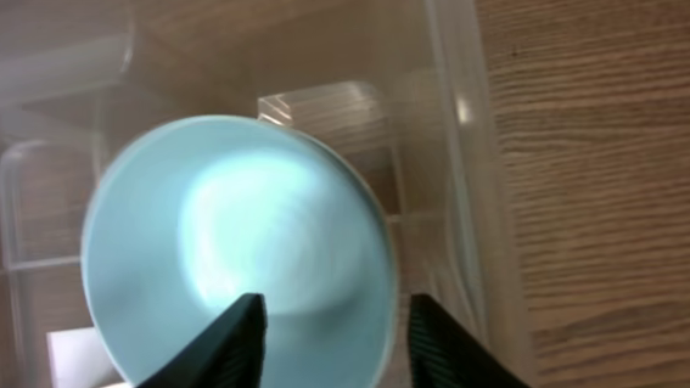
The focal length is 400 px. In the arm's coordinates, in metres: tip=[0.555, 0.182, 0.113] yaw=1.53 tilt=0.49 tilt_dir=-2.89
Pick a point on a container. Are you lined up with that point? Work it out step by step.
Container: at (50, 45)
Spot straight below the gripper: (356, 264)
Error right in the image ≈ -0.198 m
Error up in the image ≈ 0.121 m
Image right, in the arm's axes = (cos(yaw), sin(yaw)) = (cos(1.53), sin(1.53)) = (0.041, 0.999)
Image up, in the arm's axes = (-sin(yaw), cos(yaw)) = (-0.999, 0.041)
Move = error right · image right + error up · image up = -0.198 · (0.041, 0.999) + 0.121 · (-0.999, 0.041) = (-0.129, -0.193) m
New position = tip + move = (0.555, 0.182) + (-0.129, -0.193) = (0.426, -0.011) m
Length of the move = √((-0.129)² + (-0.193)²) = 0.232 m
Lined up (within 0.02 m)? 0.232 ≥ 0.02, so no
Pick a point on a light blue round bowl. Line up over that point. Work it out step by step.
Light blue round bowl: at (234, 212)
Spot straight below the gripper: (356, 264)
Error right in the image ≈ -0.057 m
Error up in the image ≈ 0.020 m
Image right, in the arm's axes = (cos(yaw), sin(yaw)) = (cos(1.53), sin(1.53)) = (0.041, 0.999)
Image up, in the arm's axes = (-sin(yaw), cos(yaw)) = (-0.999, 0.041)
Move = error right · image right + error up · image up = -0.057 · (0.041, 0.999) + 0.020 · (-0.999, 0.041) = (-0.022, -0.056) m
New position = tip + move = (0.555, 0.182) + (-0.022, -0.056) = (0.533, 0.126) m
Length of the move = √((-0.022)² + (-0.056)²) = 0.060 m
Lined up before the move (within 0.02 m)? 0.060 ≥ 0.02, so no
